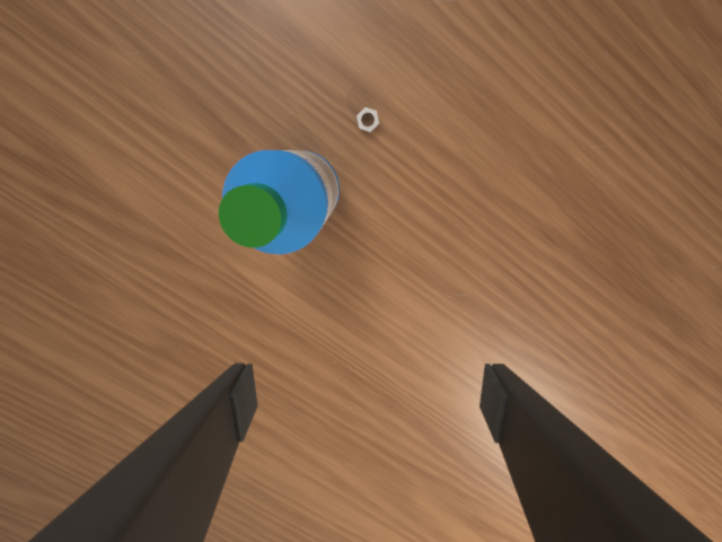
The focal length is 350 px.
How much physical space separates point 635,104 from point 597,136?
3.4 cm

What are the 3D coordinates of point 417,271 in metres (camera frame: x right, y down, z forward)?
(0.053, 0.001, 0.323)

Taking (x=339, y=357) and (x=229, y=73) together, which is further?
(x=339, y=357)

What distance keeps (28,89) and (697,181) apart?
1.813 feet

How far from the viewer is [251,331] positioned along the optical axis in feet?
1.141

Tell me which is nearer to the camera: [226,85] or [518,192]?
[226,85]

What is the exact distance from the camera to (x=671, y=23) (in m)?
0.256

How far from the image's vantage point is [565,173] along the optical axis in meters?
0.292

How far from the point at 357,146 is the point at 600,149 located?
19.9 centimetres

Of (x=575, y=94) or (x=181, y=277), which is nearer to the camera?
(x=575, y=94)

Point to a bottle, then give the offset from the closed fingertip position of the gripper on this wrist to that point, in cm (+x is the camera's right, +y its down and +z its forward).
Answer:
[265, 208], offset (-4.7, -6.5, 5.5)

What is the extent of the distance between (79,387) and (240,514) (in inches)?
9.37

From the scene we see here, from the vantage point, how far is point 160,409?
382 millimetres

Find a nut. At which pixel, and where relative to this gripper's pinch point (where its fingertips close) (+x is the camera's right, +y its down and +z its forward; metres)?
[368,112], offset (0.004, -0.160, 0.163)

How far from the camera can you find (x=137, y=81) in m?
0.279

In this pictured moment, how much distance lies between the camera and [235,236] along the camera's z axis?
0.170 meters

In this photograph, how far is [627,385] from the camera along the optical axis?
1.167 feet

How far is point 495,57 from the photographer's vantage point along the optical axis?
0.873 ft

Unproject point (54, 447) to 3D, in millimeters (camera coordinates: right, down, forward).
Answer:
(-353, 203, 403)
